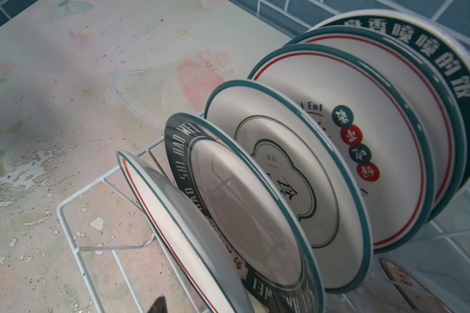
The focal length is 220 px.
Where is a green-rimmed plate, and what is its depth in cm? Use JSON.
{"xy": [399, 63], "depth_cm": 14.9}
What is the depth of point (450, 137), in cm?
15.1
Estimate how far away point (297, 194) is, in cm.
17.9
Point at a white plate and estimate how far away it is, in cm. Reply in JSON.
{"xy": [357, 107], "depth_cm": 16.2}
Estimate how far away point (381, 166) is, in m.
0.169
